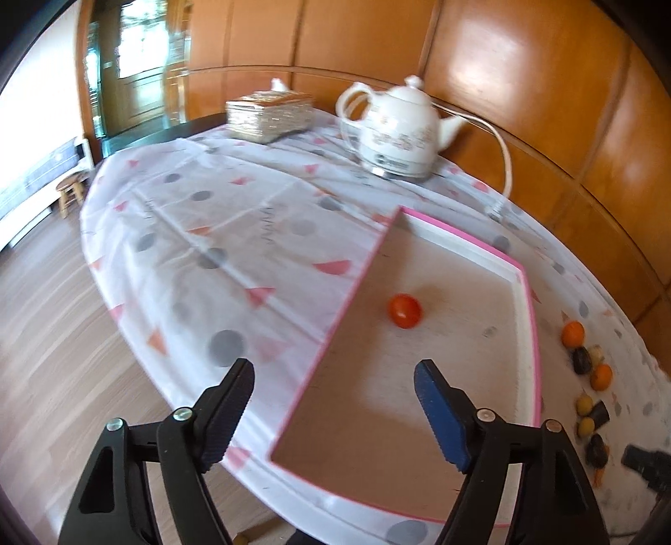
In terms of distance to the camera, between the red tomato at (x=405, y=310) and the woven tissue box at (x=269, y=111) the larger belongs to the woven tissue box.
Compared with the spot at pixel (x=438, y=454), the pink-rimmed tray at (x=531, y=319) is farther from the lens by 6.5 centimeters.
From the viewpoint, the spot at pixel (x=481, y=354) is farther than the spot at pixel (x=321, y=383) by approximately 3.4 centimeters.
The distance from the camera to the white kettle at (x=399, y=130) comes out to 35.4 centimeters.
The spot at pixel (x=208, y=431) is at a depth of 6.3 centimeters.
The spot at pixel (x=350, y=262) has a depth from the camera of 26.6 centimeters.
Between the spot at pixel (x=407, y=172) and the spot at pixel (x=348, y=197), the one more in the foreground is the spot at pixel (x=348, y=197).
